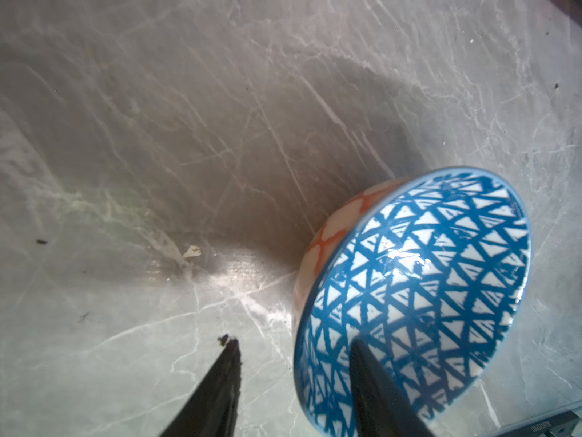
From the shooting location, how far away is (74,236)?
0.10 m

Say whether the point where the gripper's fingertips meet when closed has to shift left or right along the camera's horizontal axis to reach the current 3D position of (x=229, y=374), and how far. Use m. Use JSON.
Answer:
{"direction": "left", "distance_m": 0.020}

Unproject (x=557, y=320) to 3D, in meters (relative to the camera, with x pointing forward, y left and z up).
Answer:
(0.264, -0.295, -0.105)

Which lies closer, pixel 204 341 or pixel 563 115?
pixel 204 341

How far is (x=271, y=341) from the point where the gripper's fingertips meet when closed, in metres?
0.06

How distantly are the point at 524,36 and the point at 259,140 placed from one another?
17.4 cm

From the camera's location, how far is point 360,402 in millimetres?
88

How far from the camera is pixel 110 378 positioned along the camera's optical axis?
12.4 centimetres

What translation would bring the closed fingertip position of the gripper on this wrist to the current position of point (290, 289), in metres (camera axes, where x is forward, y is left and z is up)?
(0.047, 0.002, 0.011)

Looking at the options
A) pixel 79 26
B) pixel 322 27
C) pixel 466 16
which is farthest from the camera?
pixel 466 16

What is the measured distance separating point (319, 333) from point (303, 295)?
0.191 ft

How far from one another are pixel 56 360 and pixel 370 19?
0.20 meters

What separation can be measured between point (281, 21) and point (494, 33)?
0.418 ft

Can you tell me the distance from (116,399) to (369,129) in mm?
184

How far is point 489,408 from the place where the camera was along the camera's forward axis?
0.27m

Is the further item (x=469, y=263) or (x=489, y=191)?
(x=469, y=263)

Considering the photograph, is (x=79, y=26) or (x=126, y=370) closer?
(x=79, y=26)

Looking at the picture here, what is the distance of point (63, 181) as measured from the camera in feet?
0.31

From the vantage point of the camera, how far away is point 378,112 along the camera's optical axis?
0.13 meters

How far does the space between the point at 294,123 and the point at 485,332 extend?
5.50 inches

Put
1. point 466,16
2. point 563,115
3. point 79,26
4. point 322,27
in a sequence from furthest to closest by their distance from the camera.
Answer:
point 563,115
point 466,16
point 322,27
point 79,26

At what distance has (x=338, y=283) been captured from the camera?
0.453 feet

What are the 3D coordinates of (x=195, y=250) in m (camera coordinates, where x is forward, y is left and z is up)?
(0.118, 0.045, -0.014)

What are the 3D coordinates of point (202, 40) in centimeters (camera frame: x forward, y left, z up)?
(9.6, 3.4, 6.5)

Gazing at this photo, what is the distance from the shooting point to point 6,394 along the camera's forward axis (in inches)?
4.38

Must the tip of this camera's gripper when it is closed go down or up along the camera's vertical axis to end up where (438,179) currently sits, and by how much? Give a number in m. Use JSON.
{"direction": "up", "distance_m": 0.062}

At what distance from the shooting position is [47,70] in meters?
0.09
